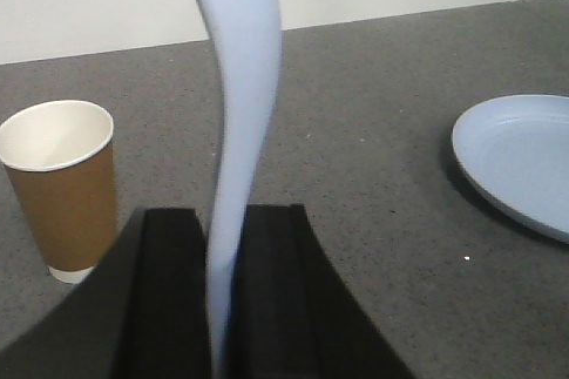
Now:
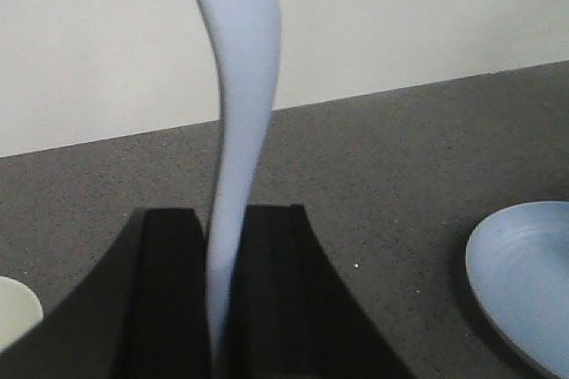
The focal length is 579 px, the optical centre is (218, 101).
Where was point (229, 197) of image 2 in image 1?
moved
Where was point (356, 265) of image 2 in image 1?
[361, 140]
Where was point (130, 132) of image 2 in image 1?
[176, 41]
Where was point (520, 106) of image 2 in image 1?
[532, 27]
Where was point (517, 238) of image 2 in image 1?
[504, 122]
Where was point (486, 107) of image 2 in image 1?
[500, 28]
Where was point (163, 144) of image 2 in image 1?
[204, 51]
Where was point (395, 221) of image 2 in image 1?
[401, 110]
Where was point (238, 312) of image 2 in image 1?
on the gripper
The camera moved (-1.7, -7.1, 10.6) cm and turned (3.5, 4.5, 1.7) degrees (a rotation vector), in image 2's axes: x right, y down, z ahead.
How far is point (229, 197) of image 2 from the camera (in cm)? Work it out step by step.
Match in image 1: it moved, so can't triangulate
Depth ≈ 9.8 cm
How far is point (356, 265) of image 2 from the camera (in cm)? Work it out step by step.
Match in image 1: (361, 140)
Lens distortion: small
Without the rotation = (361, 140) rotated by (-3.5, -4.5, -1.7) degrees = (316, 171)
Disparity in y = 171 − 265 = -94 px
Pixels from centre = 171 − 101 = 70 px
Depth = (focal length × move down − pixels from centre × move ahead) / disparity = (579 × (-7.1) − 70 × 10.6) / (-94) = (-4110.9 − 742) / (-94) = -4852.9 / (-94) = 51.6 cm
